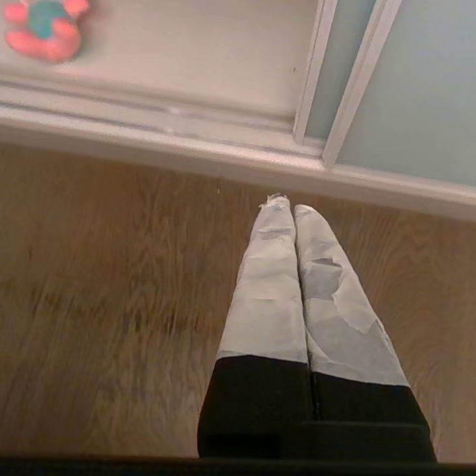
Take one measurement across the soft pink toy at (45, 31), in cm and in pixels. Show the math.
True span ≈ 10.4 cm
Endpoints: (9, 31), (79, 31)
Span in pixels = 79 - 9 = 70 px
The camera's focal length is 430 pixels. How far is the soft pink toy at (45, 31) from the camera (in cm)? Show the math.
Distance from the camera = focal length × true span / span in pixels = 430 × 10.4 / 70 = 63.9 cm
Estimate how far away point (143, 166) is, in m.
0.743
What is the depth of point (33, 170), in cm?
73.2
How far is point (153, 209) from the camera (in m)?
0.717
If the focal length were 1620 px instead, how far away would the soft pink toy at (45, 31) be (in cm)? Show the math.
Distance from the camera = focal length × true span / span in pixels = 1620 × 10.4 / 70 = 240.7 cm
